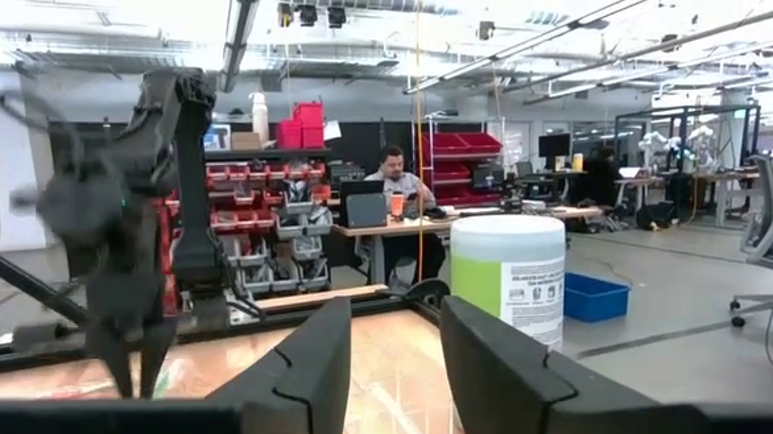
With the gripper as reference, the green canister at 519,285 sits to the right.
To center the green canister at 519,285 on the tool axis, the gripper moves 133 mm to the right and 113 mm down.
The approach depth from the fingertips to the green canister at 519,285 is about 239 mm.
